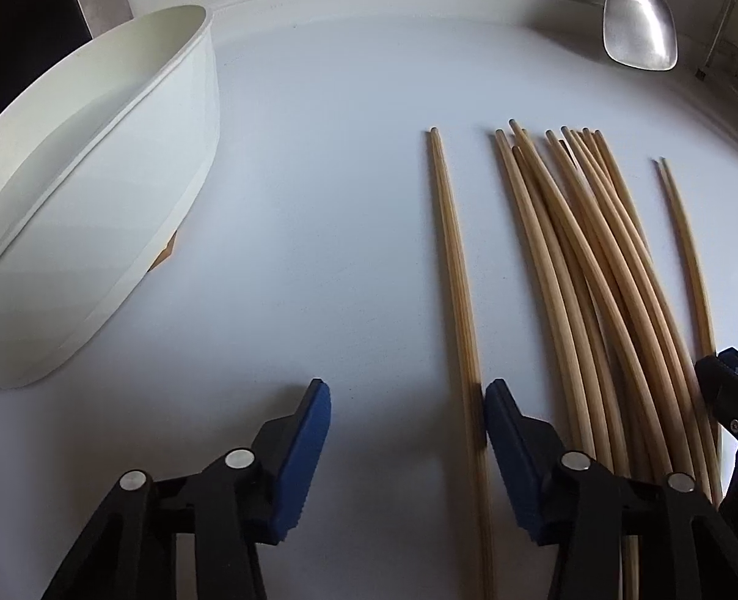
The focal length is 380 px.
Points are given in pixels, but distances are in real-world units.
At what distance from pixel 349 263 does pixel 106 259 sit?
103 millimetres

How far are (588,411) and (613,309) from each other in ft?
0.138

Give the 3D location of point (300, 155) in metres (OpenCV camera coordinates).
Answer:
(-0.039, -0.079, 0.195)

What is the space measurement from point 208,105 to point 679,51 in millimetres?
494

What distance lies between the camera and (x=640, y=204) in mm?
163

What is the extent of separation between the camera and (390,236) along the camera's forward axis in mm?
162

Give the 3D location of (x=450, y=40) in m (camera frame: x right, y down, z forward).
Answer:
(0.065, -0.224, 0.264)

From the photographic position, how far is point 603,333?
12.8 centimetres

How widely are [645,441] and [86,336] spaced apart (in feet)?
0.769

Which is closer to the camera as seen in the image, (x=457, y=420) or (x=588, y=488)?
(x=588, y=488)

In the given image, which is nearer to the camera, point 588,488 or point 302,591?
point 588,488

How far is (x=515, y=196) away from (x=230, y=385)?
151 mm

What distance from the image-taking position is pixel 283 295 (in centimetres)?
15.2

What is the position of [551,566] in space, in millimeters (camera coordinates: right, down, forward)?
(58, 90, 92)

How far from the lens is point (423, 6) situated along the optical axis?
289mm

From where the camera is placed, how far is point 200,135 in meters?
0.158

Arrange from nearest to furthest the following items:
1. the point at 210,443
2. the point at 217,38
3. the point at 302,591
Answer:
the point at 302,591
the point at 210,443
the point at 217,38

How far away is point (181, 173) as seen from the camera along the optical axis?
150 millimetres

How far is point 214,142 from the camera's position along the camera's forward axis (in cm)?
18.4

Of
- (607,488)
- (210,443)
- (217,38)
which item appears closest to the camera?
(607,488)

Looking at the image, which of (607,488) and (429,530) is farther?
(429,530)

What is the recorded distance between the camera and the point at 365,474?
116 millimetres

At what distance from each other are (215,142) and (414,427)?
0.178 meters
